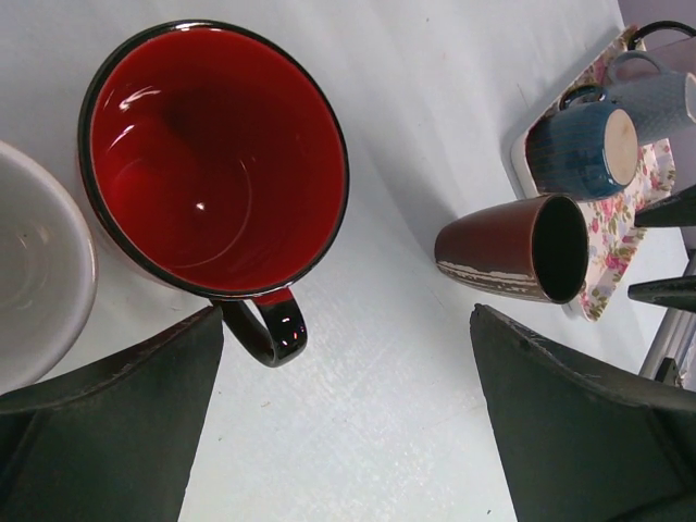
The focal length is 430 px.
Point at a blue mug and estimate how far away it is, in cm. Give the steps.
Position in the image: (583, 147)
Endpoints: (549, 117), (619, 190)
Apparent size = sqrt((619 - 549)^2 + (190 - 117)^2) = 101 px
Real size: about 8.4 cm
Depth = focal length * real size / apparent size = 430 * 8.4 / 101 = 35.8 cm
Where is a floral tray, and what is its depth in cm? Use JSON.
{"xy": [614, 238], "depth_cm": 48.0}
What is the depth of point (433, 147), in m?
0.31
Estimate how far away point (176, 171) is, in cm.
20.4
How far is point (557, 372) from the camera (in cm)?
8.7
